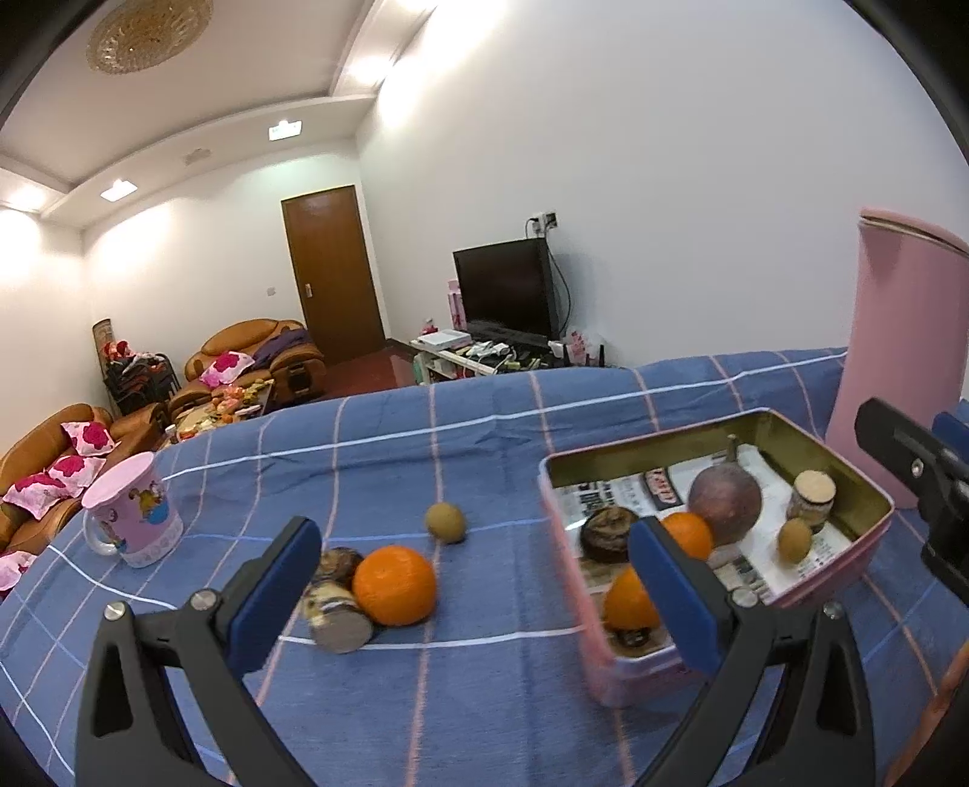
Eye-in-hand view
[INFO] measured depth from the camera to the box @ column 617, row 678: 10.3 centimeters
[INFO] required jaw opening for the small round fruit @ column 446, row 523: 2.7 centimeters
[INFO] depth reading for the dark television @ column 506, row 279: 167.1 centimeters
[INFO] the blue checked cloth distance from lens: 13.4 centimeters
